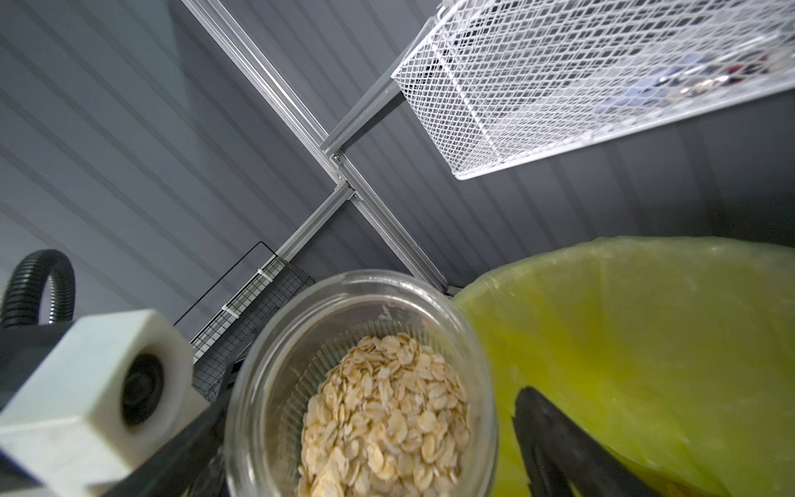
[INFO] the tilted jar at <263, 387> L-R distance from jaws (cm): left 4
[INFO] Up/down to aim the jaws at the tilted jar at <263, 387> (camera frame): up
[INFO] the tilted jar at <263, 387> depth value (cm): 8
